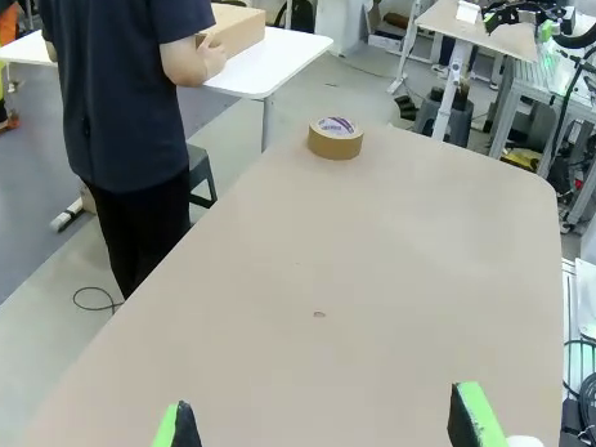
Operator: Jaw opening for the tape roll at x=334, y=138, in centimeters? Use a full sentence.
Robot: In reality, the tape roll at x=334, y=138 is 10.9 centimeters wide.
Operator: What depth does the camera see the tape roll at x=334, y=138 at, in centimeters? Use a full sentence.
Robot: The range from the camera to the tape roll at x=334, y=138 is 85.9 centimeters.
